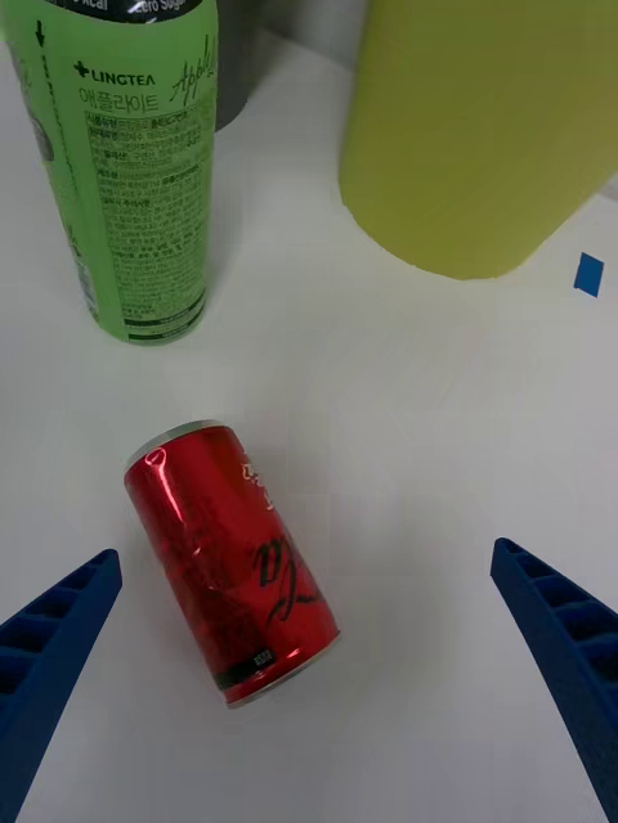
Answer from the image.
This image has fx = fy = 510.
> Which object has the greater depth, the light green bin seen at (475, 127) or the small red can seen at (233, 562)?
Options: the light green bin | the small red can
the light green bin
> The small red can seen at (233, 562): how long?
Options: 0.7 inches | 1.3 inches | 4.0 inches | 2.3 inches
4.0 inches
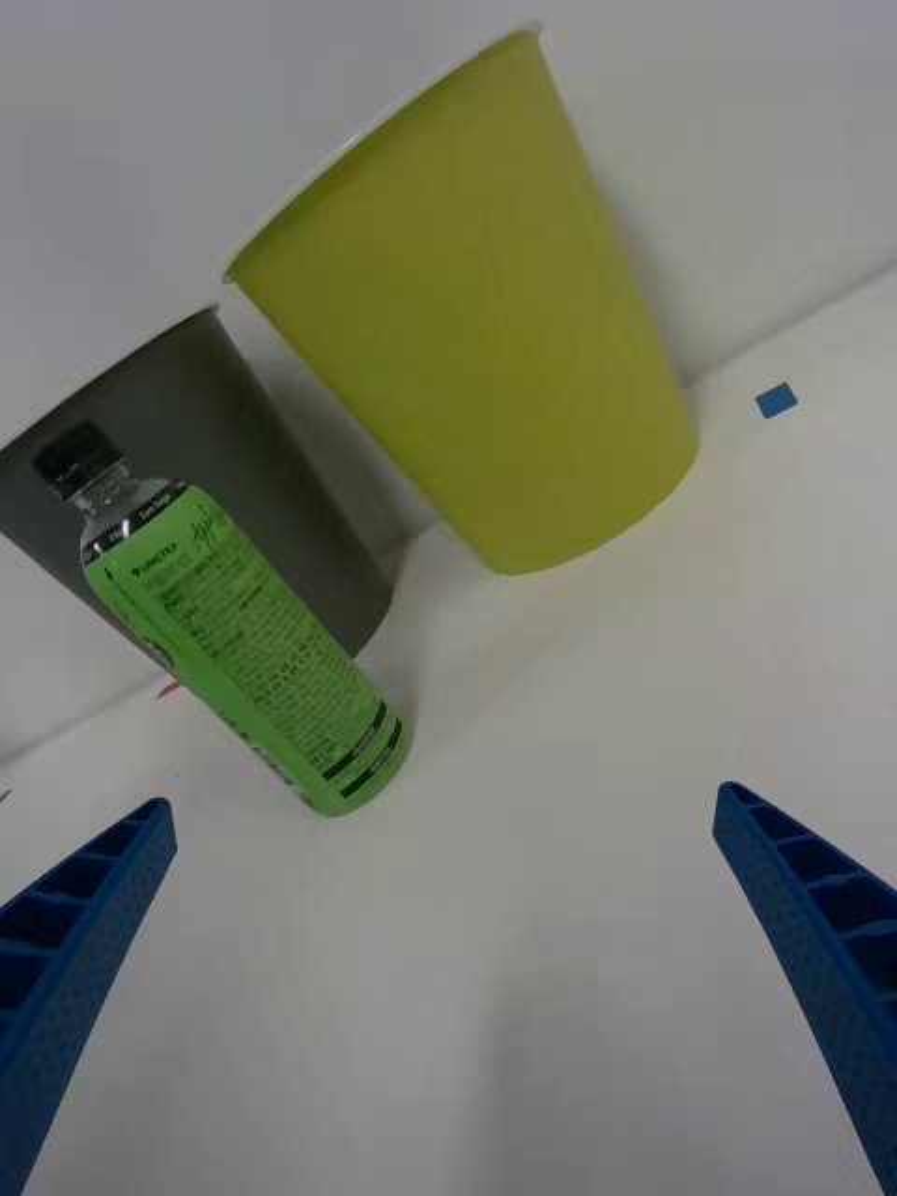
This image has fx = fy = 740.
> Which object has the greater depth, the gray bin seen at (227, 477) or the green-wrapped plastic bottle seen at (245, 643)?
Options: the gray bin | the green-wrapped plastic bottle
the gray bin
